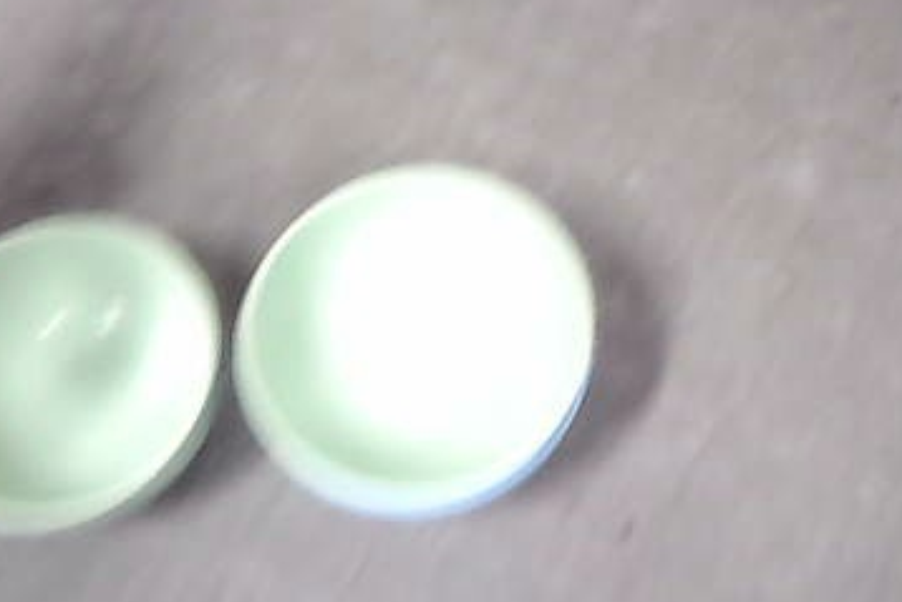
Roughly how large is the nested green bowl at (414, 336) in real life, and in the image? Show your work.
Physical size ≈ 14.3 cm
Edges: (235, 342), (595, 342)
Size in pixels = 595 - 235 = 360 px
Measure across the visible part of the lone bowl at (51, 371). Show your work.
Physical size ≈ 13.3 cm
Edges: (8, 232), (96, 519)
Size in pixels = sqrt((96 - 8)^2 + (519 - 232)^2) = 300 px
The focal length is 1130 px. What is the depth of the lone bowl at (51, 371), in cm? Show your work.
Depth = focal length * physical size / size in pixels = 1130 * 13.3 / 300 = 50.1 cm
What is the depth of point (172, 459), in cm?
46.1
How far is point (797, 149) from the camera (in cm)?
50.9
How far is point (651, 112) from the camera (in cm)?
52.7
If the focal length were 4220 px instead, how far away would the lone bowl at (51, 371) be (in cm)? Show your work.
Depth = focal length * physical size / size in pixels = 4220 * 13.3 / 300 = 187.1 cm
